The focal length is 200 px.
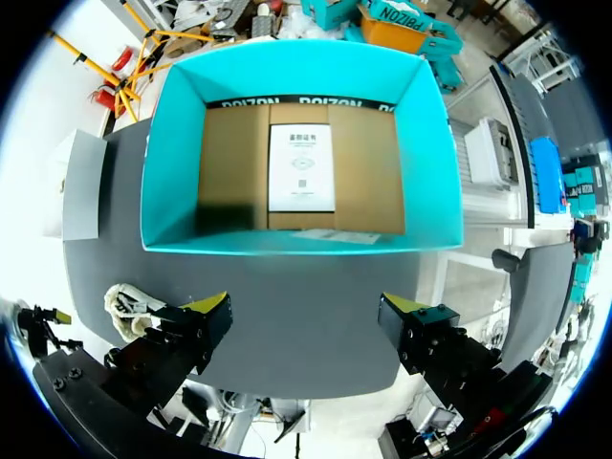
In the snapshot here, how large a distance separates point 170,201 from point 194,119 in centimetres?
16.8

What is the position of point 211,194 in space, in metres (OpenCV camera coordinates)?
(-0.177, -0.060, 0.339)

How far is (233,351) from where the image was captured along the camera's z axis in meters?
0.350

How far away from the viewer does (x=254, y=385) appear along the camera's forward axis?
1.160 feet

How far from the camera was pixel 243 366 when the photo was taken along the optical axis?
1.152 ft

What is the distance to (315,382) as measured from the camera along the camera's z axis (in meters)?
0.356

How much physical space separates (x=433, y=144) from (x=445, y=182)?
6.1 centimetres

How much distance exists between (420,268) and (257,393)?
0.470m

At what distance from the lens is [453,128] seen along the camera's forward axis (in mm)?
999

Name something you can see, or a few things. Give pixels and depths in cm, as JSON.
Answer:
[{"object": "white sheet", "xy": [302, 167], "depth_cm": 34.5}]

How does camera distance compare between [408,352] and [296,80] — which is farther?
[296,80]

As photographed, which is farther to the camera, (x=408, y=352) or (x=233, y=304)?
(x=233, y=304)

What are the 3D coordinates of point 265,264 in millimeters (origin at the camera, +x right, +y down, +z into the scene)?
(-76, 65, 347)

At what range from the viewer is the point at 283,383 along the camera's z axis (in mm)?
355

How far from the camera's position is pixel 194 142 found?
30.7 centimetres

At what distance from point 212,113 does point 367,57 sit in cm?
30.9

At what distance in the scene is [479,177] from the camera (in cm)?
94.0

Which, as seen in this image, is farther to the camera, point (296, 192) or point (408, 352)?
point (296, 192)
